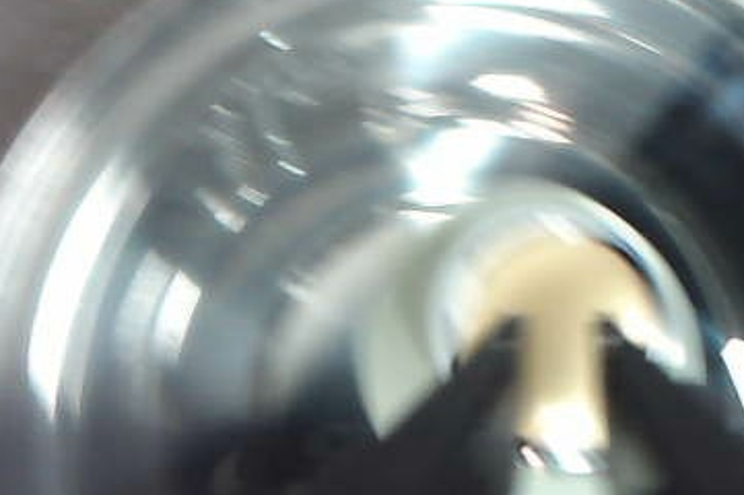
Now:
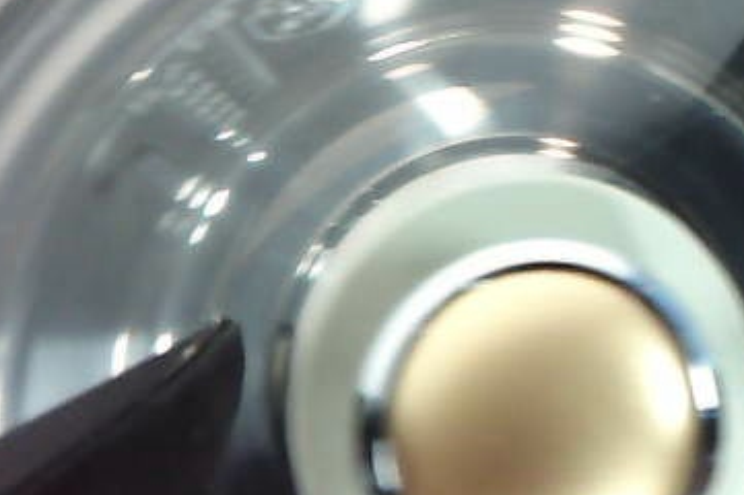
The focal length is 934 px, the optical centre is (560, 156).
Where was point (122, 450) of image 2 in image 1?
on the gripper
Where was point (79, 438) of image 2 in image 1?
on the gripper
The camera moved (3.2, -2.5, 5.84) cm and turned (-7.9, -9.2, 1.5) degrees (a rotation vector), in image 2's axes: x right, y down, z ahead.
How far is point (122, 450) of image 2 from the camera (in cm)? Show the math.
In image 1: it moves with the camera, so can't triangulate
Depth ≈ 9.8 cm
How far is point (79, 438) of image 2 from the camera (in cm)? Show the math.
In image 1: it moves with the camera, so can't triangulate
Depth ≈ 9.5 cm
